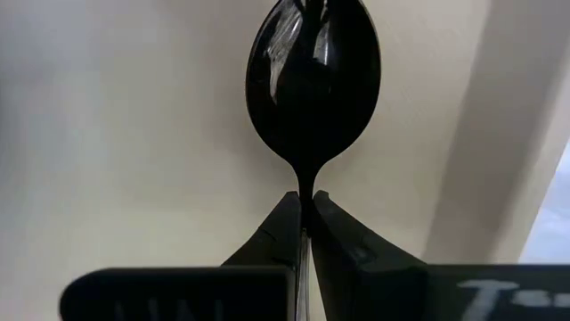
Query: Guess how far the spoon is from the lens.
Result: 0.090 metres
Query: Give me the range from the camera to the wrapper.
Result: I don't see the wrapper anywhere in the frame.
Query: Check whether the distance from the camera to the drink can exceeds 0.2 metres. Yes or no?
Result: The camera can't see the drink can from here.
Query: Range to point (35, 226)?
Result: 0.140 metres
